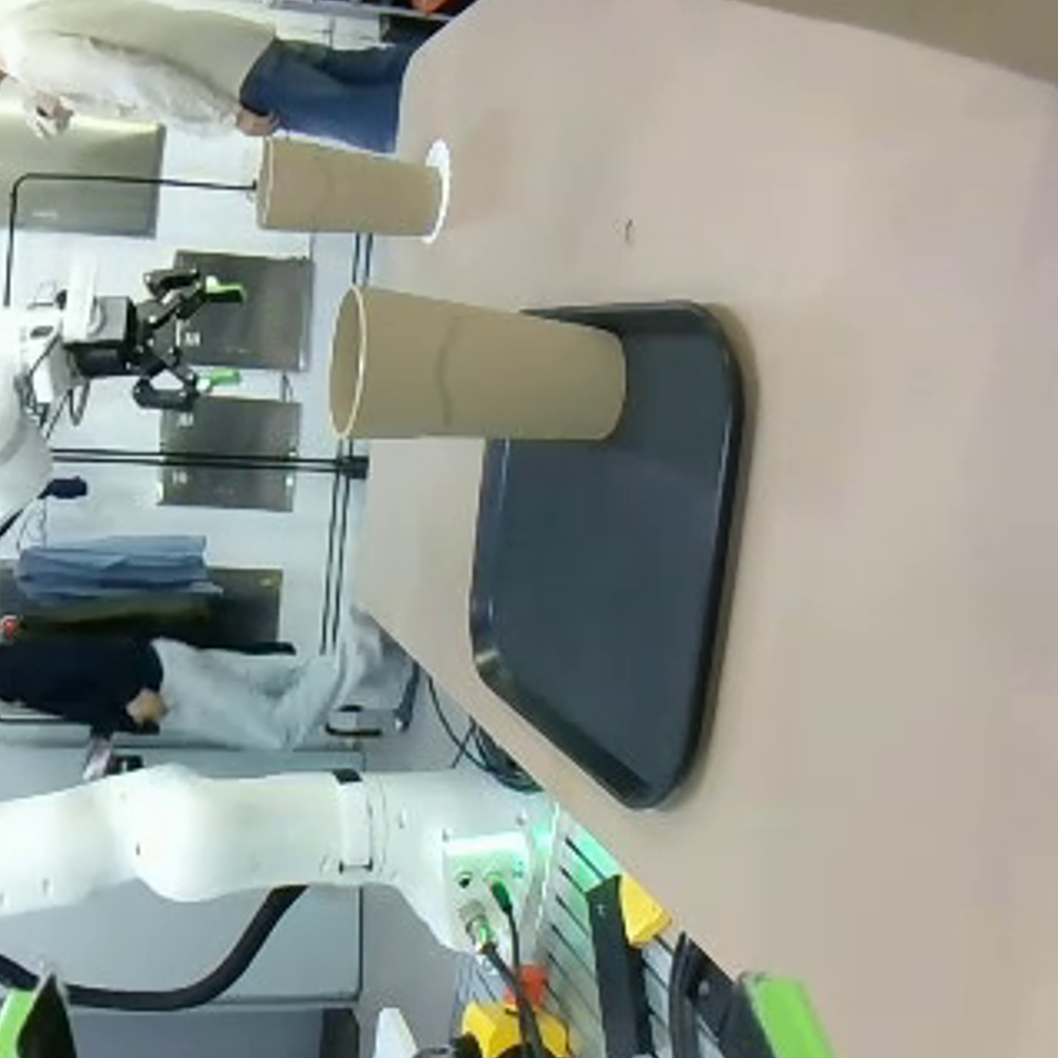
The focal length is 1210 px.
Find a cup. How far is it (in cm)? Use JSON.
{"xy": [420, 367], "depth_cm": 62.3}
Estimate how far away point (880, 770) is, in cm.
45.0
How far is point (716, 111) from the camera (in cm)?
55.9
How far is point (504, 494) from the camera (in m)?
0.85
